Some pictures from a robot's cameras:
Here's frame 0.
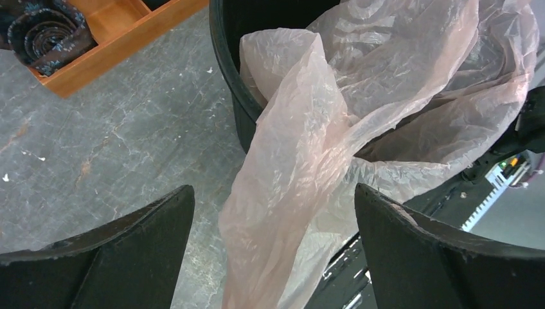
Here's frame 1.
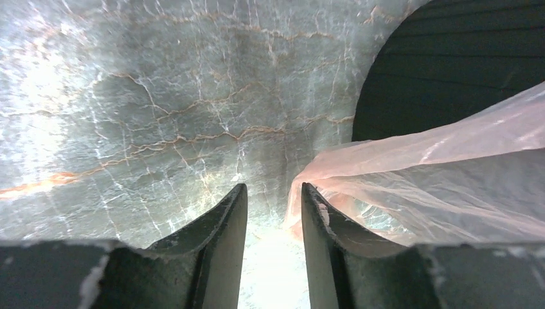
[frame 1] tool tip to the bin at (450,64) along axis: 5 cm
